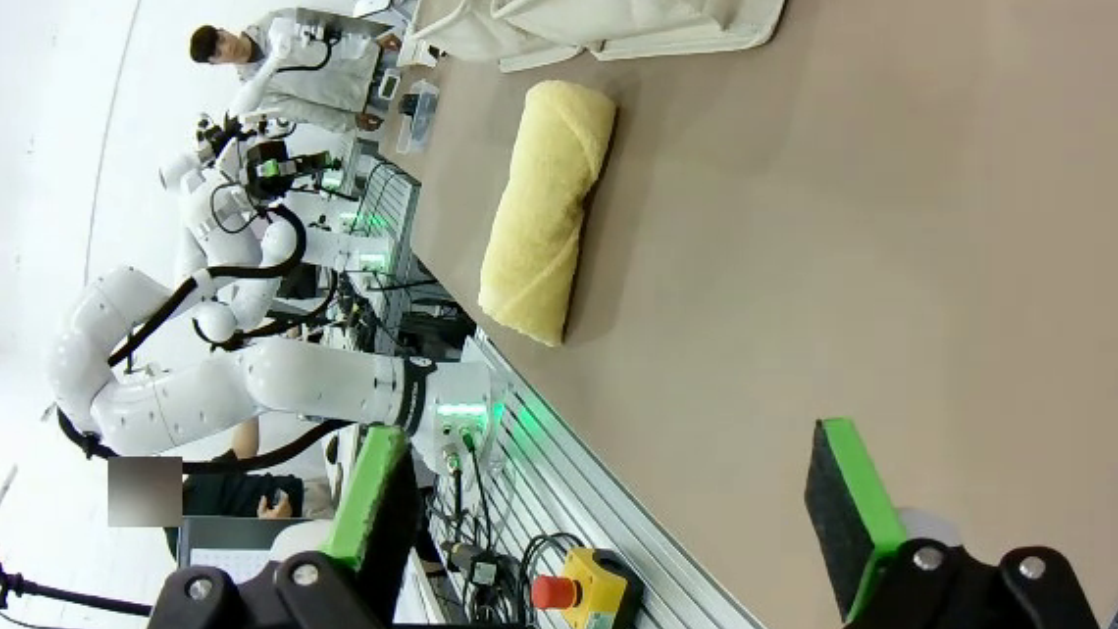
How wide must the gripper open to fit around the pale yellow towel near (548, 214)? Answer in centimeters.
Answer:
7.2 centimeters
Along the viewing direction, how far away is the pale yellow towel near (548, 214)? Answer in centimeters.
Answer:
58.5 centimeters
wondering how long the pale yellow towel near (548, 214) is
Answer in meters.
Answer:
0.212 meters
